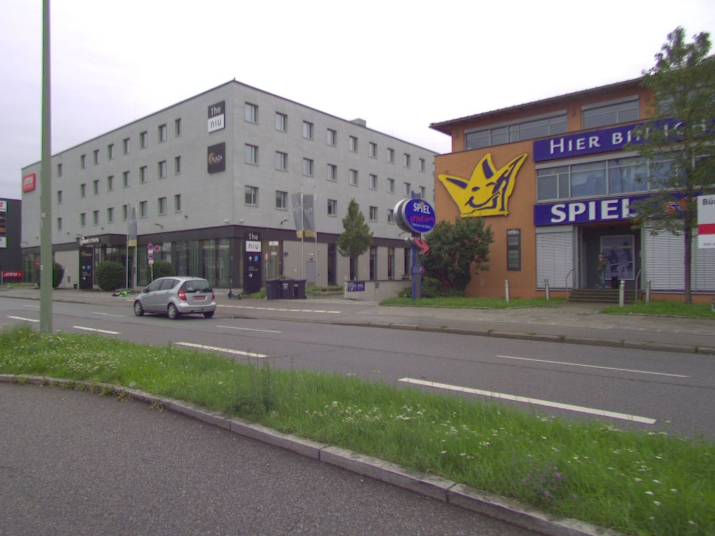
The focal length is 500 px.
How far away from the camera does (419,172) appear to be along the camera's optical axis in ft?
189

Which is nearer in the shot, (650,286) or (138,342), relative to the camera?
(138,342)

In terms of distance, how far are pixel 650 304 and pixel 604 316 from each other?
460 cm

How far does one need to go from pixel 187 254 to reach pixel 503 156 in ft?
83.2

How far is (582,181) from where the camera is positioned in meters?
25.1

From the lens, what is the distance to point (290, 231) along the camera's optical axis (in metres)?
40.6

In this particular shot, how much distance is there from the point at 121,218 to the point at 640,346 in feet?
150

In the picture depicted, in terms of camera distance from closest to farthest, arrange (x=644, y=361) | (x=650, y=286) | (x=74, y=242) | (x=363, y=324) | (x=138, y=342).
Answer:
1. (x=644, y=361)
2. (x=138, y=342)
3. (x=363, y=324)
4. (x=650, y=286)
5. (x=74, y=242)

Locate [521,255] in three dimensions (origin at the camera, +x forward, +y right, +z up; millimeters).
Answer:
(26437, 8205, 620)

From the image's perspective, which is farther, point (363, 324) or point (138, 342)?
point (363, 324)

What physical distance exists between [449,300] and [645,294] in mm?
9073

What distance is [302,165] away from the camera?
4204 centimetres

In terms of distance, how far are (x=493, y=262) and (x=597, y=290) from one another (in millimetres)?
5136

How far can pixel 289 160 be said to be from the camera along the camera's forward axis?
134 feet

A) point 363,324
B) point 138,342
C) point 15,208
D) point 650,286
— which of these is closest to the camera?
point 138,342

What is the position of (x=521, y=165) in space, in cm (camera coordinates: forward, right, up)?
(2645, 824, 505)

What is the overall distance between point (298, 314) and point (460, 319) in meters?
6.43

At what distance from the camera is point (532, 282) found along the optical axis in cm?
2618

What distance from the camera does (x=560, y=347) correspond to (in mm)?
11156

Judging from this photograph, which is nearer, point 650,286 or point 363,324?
point 363,324

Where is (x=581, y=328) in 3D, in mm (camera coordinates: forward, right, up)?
(13627, 5712, -1509)

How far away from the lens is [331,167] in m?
45.4

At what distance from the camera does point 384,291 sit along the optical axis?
3085 centimetres
